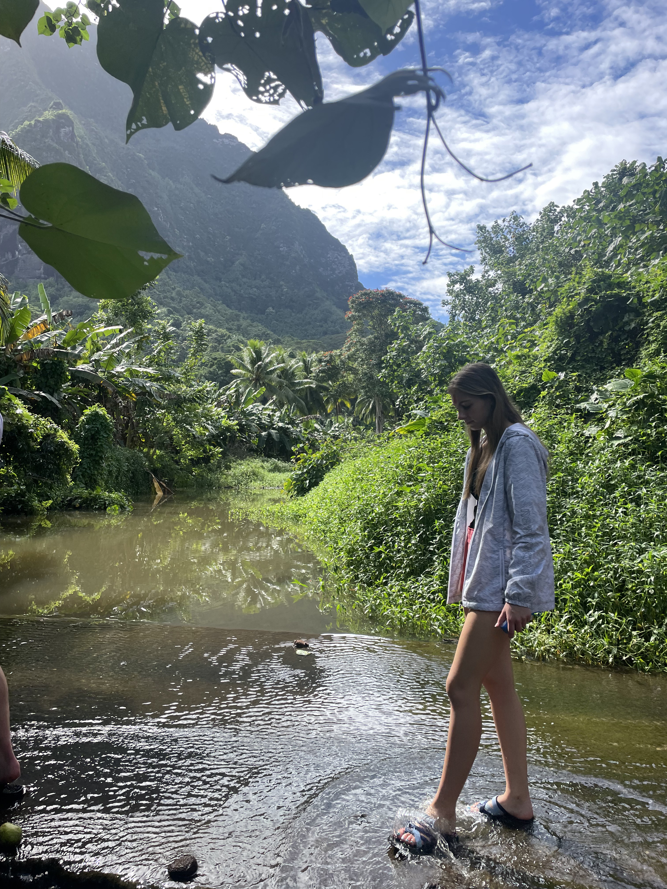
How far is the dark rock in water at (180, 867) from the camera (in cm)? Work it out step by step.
Opposite edges: (167, 867), (197, 867)
True size ≈ 7.7 cm
Apparent size = 197 − 167 = 30 px
Focal length ≈ 570 px
Depth = focal length × true size ÷ apparent size = 570 × 7.7 ÷ 30 = 146.3 cm
